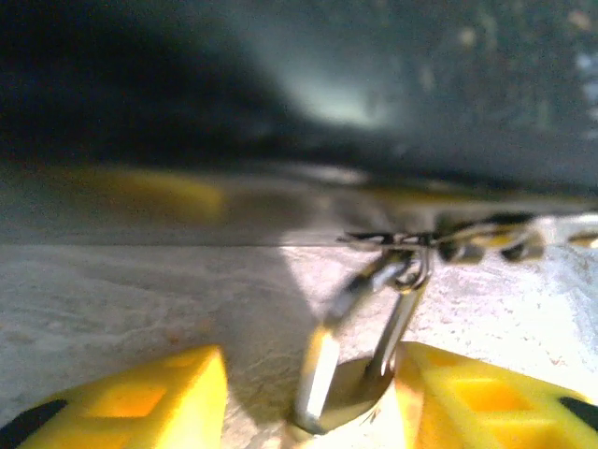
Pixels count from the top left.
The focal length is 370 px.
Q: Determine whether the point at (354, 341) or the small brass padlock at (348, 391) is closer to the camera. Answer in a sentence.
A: Of the point at (354, 341) and the small brass padlock at (348, 391), the shallower in depth is the small brass padlock at (348, 391).
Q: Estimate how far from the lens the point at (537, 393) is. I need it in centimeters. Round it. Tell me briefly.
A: The scene depth at the point at (537, 393) is 6 cm.
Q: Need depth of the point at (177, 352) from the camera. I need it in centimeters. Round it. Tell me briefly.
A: The point at (177, 352) is at a depth of 9 cm.
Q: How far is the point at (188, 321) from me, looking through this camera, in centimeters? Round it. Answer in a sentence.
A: The point at (188, 321) lies at roughly 9 cm from the camera.
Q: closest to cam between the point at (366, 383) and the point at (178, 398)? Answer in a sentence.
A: In this photo, of the point at (366, 383) and the point at (178, 398), the one closer to the camera is the point at (178, 398).
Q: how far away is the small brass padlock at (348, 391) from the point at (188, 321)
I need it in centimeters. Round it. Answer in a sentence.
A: The segment joining the point at (188, 321) and the small brass padlock at (348, 391) has a length of 4 cm.
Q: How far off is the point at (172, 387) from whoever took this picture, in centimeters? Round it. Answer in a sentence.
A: In this image, the depth of the point at (172, 387) is roughly 7 cm.
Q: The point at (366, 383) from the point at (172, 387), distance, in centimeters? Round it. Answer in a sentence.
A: The real-world distance between the point at (366, 383) and the point at (172, 387) is approximately 5 cm.
